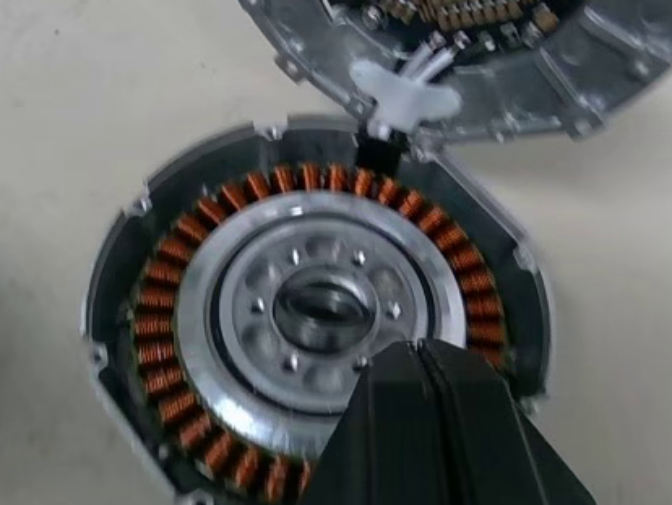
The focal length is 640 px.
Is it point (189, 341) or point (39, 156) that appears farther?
point (39, 156)

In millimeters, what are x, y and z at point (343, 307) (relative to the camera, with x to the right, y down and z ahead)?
(2, 12, 135)

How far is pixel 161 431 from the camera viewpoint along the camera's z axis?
0.392ft

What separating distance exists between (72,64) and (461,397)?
0.17m

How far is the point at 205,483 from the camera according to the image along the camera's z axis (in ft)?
0.38

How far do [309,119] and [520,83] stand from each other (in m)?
0.05

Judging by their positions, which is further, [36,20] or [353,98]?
[36,20]

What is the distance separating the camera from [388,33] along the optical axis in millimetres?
138

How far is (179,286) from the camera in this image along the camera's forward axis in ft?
0.44

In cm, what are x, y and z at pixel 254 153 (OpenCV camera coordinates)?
(-1.9, -2.3, 15.3)

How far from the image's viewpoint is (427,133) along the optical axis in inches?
5.81

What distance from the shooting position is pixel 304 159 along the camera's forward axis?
0.16 metres

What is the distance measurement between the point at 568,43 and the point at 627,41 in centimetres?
1.1

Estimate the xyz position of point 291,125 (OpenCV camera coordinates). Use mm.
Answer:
(-10, -29, 152)

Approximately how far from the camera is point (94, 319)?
124 mm

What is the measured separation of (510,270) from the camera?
143mm

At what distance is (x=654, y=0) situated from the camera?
112 mm

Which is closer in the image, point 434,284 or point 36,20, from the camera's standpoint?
point 434,284

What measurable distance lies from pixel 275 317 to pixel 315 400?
20mm

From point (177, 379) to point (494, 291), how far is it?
0.07 meters

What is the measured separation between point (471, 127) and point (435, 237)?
0.03m
